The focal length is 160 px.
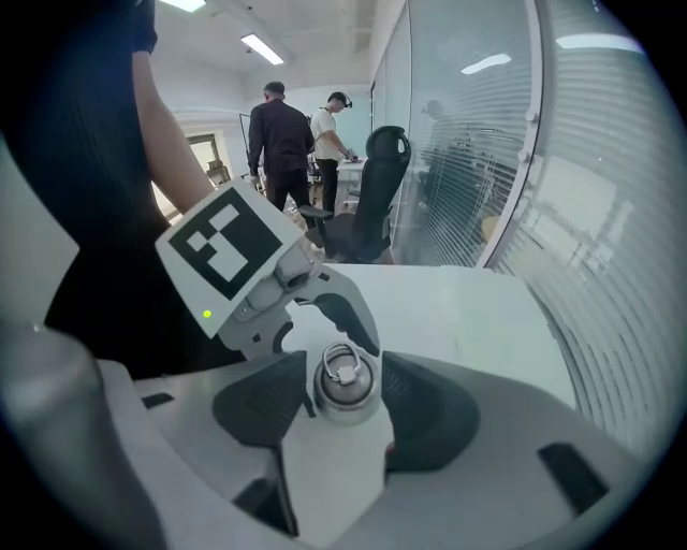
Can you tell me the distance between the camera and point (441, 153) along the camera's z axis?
633mm

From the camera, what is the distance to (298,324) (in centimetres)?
29.1

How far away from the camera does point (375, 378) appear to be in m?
0.115

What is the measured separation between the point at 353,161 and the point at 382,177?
1.494 m

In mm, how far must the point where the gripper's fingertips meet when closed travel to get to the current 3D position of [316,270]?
73

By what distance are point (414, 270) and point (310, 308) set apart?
26.7 cm

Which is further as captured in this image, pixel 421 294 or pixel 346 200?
pixel 346 200

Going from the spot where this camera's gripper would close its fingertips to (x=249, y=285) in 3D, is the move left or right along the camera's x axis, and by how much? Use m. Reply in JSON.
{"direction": "left", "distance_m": 0.060}

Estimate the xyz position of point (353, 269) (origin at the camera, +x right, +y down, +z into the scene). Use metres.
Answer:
(0.026, -0.010, 0.397)

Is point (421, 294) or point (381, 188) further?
point (381, 188)

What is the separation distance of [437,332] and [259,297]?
0.294 meters

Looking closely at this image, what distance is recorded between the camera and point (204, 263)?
9.3 centimetres

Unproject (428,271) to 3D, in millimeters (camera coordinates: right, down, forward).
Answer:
(216, -5, 379)

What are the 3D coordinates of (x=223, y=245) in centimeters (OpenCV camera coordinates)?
(-8.5, -2.0, 9.9)

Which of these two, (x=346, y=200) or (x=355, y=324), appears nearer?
(x=355, y=324)

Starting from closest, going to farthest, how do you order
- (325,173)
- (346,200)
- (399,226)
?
1. (399,226)
2. (325,173)
3. (346,200)

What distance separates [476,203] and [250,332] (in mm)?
724

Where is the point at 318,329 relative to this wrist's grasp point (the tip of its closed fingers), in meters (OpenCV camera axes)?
(-0.039, 0.050, 0.178)

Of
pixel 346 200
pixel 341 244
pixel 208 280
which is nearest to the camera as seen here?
pixel 208 280

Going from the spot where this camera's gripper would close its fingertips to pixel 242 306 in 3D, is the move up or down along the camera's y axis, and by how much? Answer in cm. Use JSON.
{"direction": "up", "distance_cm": 2.6}

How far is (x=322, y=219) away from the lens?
926 millimetres

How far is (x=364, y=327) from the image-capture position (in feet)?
0.515

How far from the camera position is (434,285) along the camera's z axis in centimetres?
34.5

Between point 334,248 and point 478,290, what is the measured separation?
90.1cm

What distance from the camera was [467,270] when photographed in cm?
31.5

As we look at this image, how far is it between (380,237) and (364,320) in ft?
2.966

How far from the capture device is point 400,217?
1.372m
